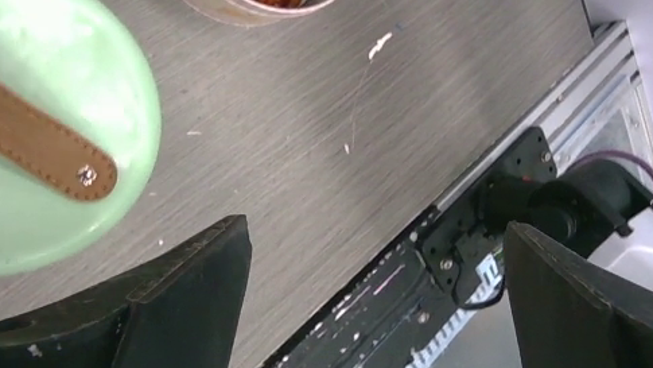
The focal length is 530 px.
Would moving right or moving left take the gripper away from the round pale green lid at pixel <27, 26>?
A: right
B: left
A
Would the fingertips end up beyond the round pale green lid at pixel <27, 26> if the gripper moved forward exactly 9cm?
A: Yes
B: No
A
